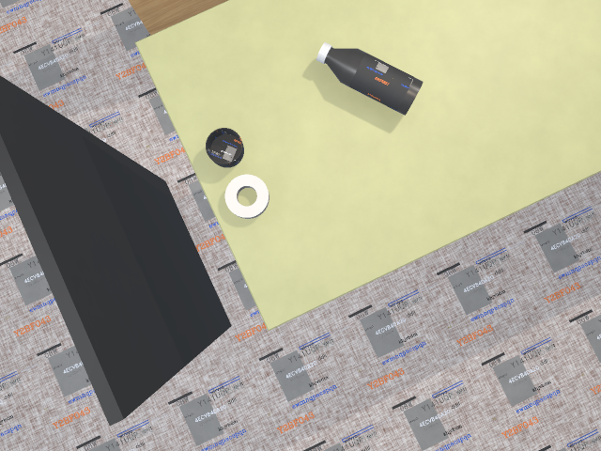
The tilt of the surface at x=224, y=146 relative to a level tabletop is 0°.
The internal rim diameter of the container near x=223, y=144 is 5.4 centimetres.
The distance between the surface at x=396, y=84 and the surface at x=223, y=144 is 28.3 centimetres.
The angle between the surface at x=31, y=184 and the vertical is 0°.
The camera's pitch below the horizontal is 85°.
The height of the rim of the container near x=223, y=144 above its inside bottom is 3.0 centimetres.
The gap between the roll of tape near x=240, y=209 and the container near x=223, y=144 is 2.0 centimetres.
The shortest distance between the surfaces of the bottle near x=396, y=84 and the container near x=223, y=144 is 17.1 centimetres.
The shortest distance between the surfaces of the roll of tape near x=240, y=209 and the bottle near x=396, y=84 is 19.7 centimetres.
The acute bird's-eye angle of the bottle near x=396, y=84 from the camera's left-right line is 28°.
